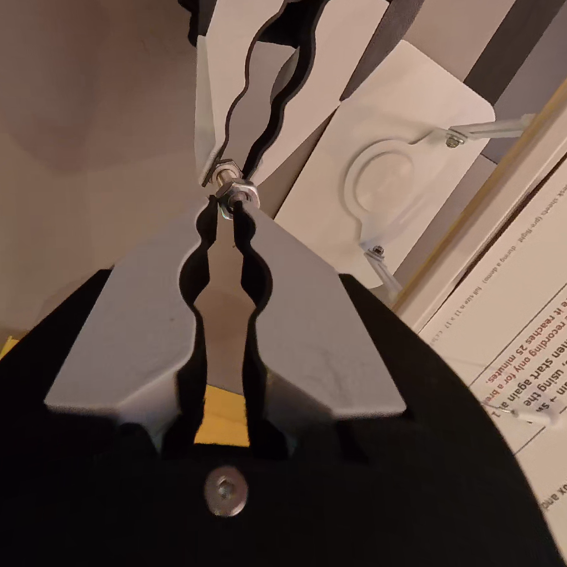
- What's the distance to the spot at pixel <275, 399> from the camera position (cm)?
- 7.4 cm.
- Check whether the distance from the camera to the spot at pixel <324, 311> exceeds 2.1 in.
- Yes.
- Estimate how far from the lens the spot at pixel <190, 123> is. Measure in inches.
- 11.8 in.
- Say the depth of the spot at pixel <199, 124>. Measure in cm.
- 15.4 cm.
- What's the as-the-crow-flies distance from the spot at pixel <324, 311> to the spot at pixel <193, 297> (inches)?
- 1.5 in.
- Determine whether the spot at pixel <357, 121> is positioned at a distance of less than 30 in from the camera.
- Yes.
